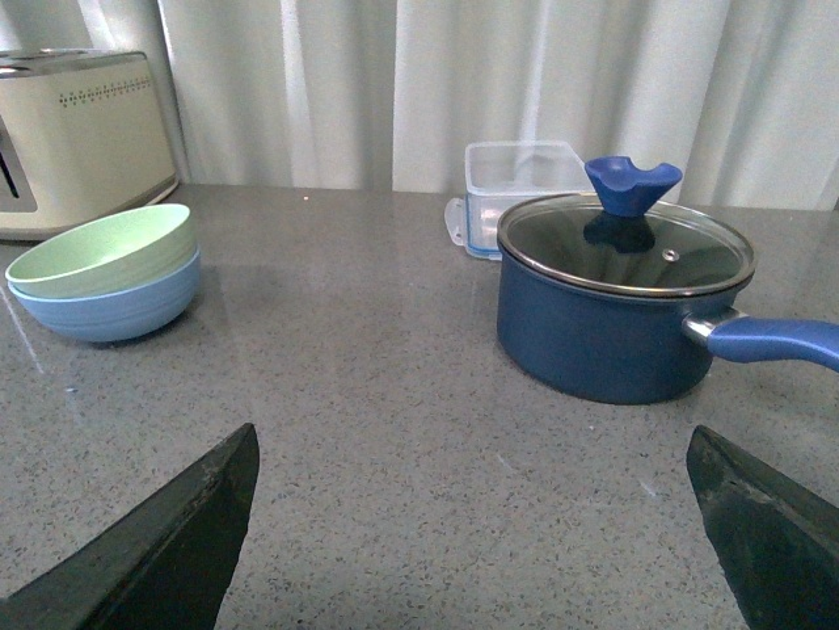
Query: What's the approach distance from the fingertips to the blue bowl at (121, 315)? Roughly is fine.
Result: About 0.25 metres
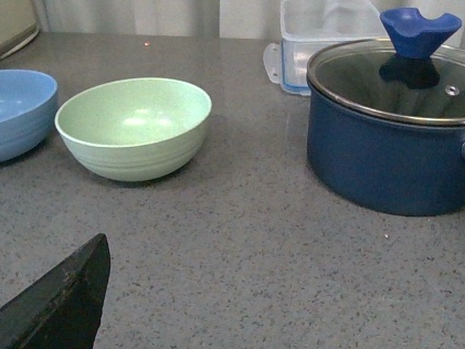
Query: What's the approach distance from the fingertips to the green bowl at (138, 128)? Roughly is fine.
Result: About 0.32 metres
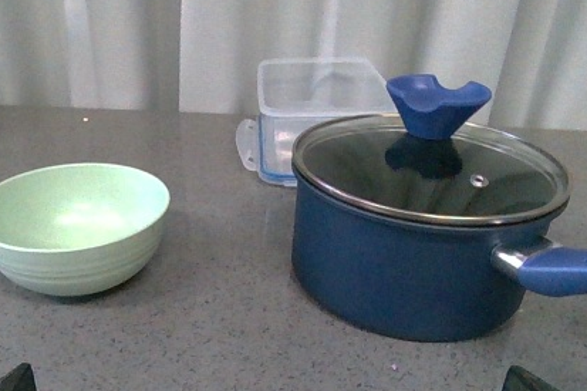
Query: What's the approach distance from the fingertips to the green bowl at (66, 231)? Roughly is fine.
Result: About 0.31 metres
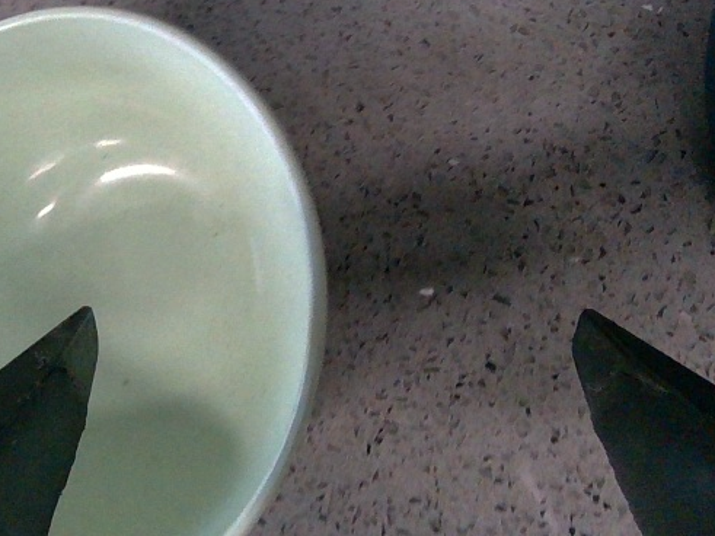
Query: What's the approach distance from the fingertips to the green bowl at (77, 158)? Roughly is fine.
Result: About 0.08 metres
